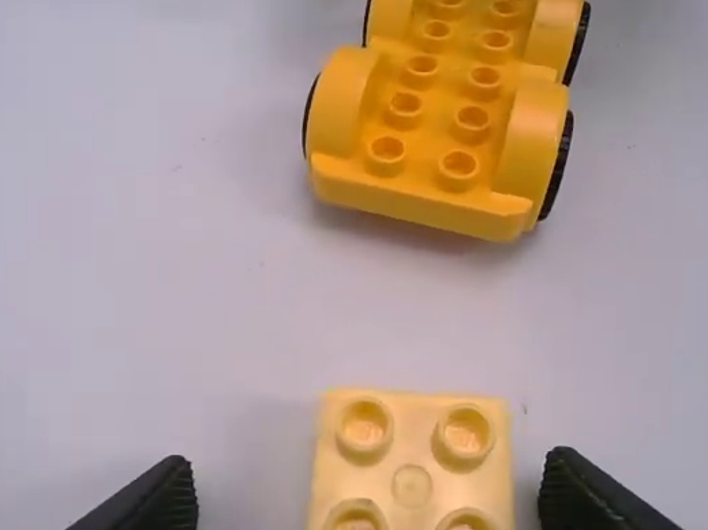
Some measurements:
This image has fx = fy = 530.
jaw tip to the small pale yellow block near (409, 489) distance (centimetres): 1.4
